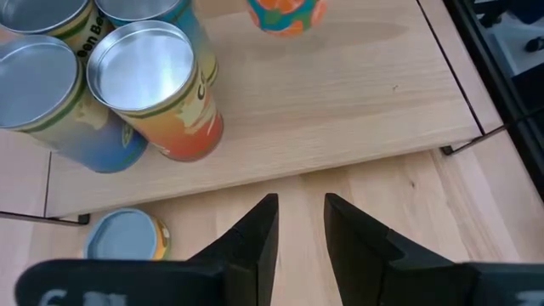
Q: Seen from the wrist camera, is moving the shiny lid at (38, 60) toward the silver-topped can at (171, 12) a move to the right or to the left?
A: right
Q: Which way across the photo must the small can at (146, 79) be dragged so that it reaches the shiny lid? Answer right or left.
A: left
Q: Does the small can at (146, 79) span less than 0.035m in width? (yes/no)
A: No.
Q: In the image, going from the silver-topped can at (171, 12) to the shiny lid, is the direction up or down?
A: down
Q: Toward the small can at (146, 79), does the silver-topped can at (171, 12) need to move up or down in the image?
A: down
